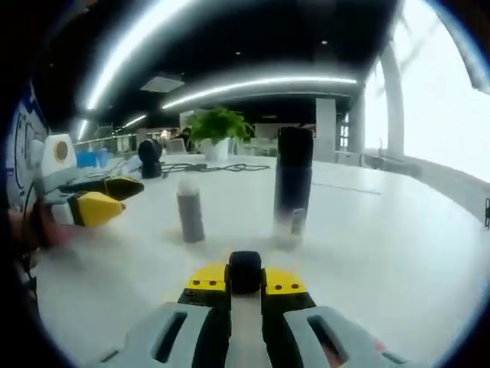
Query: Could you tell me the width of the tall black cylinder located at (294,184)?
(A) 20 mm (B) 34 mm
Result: B
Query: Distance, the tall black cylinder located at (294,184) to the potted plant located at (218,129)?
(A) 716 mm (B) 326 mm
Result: A
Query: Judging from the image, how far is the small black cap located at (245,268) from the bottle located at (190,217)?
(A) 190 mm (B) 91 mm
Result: B
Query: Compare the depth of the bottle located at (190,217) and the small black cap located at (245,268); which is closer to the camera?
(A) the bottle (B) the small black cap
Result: B
